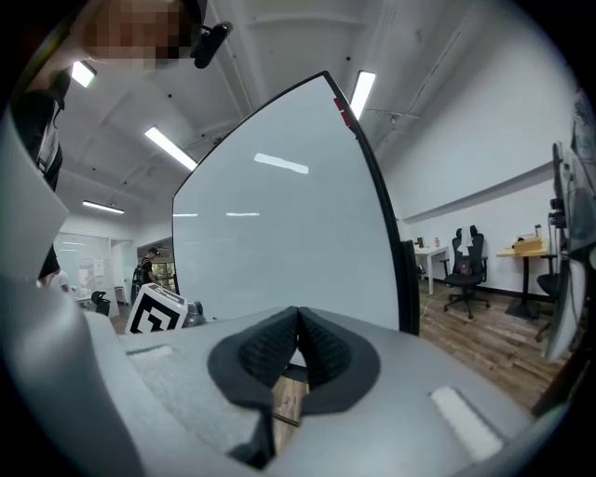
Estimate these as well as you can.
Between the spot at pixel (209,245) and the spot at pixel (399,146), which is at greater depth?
The spot at pixel (399,146).
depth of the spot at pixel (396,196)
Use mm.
Approx. 2871 millimetres.
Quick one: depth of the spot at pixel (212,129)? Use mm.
Approx. 2007 millimetres.
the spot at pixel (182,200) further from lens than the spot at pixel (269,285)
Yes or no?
Yes.
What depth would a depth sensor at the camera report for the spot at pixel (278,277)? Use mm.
Approx. 365 millimetres.
